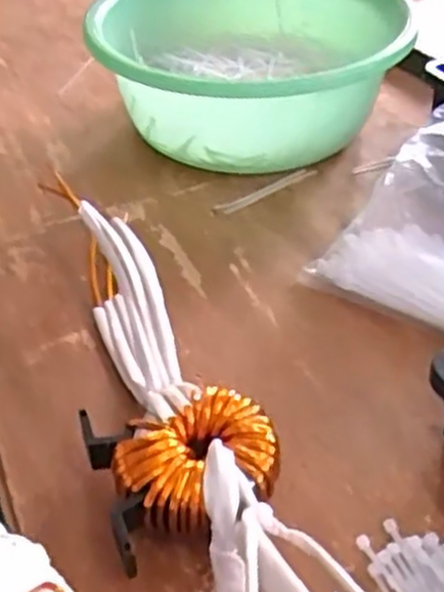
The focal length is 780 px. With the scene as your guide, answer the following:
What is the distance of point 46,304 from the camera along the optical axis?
0.604 meters

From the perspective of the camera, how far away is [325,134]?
685 millimetres

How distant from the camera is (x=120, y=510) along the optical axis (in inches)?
16.49

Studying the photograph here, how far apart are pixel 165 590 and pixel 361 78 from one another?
1.423 feet

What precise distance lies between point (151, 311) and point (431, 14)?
675 mm

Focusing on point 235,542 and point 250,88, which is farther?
point 250,88

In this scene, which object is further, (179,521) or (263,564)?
(179,521)

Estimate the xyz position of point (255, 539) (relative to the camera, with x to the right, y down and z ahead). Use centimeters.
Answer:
(1.6, 12.1, 39.1)

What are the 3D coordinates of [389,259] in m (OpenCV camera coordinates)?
(0.128, -0.028, 0.595)

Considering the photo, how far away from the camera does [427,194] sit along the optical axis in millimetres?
624

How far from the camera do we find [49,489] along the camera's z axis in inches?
18.42

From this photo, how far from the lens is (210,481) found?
1.386 feet

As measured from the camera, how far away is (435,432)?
1.662ft

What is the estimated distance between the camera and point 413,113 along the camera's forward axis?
2.692 feet

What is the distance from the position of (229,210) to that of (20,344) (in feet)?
0.758

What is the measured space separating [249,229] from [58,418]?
24.9cm

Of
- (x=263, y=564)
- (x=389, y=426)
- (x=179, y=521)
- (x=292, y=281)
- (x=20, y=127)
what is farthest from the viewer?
(x=20, y=127)

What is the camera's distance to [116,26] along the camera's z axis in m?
0.815

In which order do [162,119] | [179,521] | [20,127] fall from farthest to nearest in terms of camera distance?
[20,127]
[162,119]
[179,521]

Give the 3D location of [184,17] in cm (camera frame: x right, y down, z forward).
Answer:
(-4.1, -30.6, 85.1)

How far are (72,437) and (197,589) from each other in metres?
0.132

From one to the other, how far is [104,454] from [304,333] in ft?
0.614

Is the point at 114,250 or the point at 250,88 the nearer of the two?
the point at 114,250
